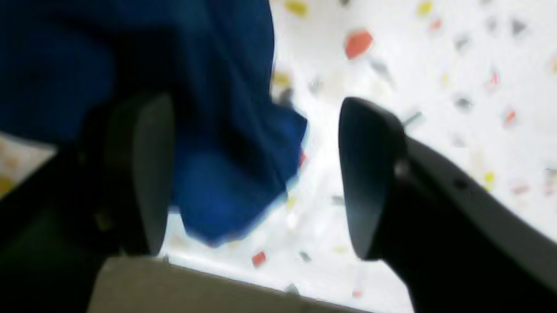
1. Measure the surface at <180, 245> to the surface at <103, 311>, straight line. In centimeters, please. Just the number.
124.5
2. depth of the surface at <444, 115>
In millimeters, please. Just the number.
186
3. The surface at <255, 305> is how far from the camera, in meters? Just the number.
1.276
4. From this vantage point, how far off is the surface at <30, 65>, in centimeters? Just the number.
13.0
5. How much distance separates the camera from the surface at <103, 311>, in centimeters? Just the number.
120.9
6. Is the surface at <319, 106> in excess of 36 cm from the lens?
Nope
